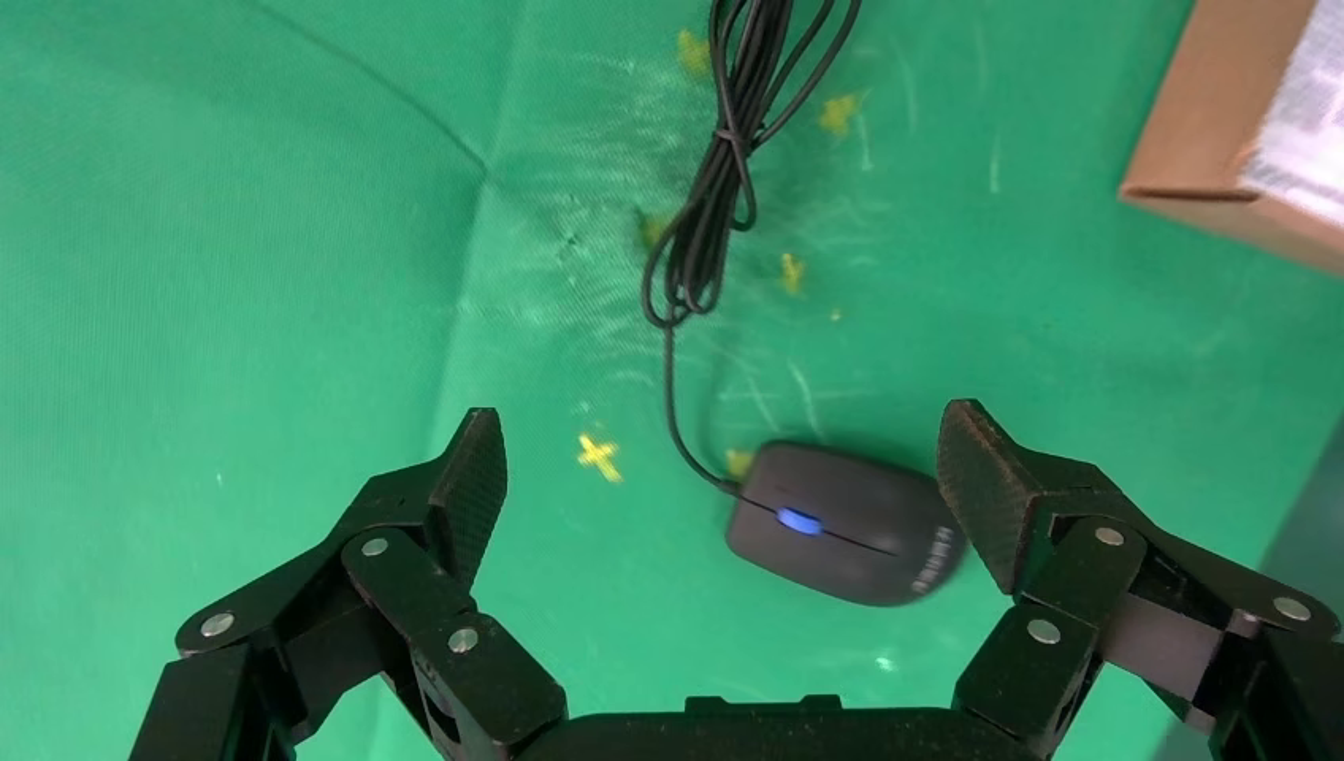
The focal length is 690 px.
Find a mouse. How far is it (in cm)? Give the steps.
Pixel: (842, 522)
Edge pixels: (737, 498), (962, 556)
Apparent span = sqrt((962 - 737)^2 + (556 - 498)^2) = 232 px
Physical span: about 9.6 cm
Distance = focal length * physical span / apparent span = 690 * 9.6 / 232 = 28.6 cm
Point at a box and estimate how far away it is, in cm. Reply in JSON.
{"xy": [1238, 154], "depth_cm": 23.7}
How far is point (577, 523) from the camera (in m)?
0.282
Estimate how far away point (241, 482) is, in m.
0.245
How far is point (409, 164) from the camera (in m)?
0.228
